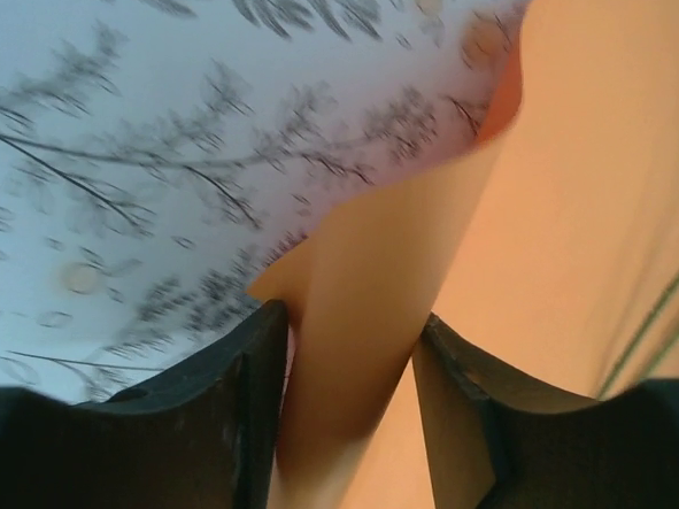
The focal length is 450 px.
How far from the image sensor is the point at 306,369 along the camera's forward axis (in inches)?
5.27

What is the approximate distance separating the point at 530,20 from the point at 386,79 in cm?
6.1

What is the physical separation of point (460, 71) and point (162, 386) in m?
0.134

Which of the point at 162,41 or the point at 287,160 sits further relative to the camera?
the point at 287,160

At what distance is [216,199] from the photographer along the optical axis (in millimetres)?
131

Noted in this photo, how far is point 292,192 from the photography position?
0.141m

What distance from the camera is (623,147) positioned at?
0.198 m

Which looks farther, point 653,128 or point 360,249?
point 653,128

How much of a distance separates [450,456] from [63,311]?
0.350 feet

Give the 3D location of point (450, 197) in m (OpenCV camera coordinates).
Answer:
(0.040, -0.020, 0.159)

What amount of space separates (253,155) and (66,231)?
54mm

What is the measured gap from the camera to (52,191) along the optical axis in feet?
0.369

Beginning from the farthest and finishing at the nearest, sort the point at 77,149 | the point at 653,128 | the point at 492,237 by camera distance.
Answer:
the point at 653,128
the point at 492,237
the point at 77,149

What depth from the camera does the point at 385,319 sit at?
0.132 metres

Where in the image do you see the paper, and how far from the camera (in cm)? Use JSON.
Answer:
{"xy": [578, 208], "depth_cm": 19.8}

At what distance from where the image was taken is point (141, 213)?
124 millimetres

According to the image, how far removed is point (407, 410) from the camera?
180mm

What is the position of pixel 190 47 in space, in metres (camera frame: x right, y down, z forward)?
(-0.038, -0.053, 0.115)
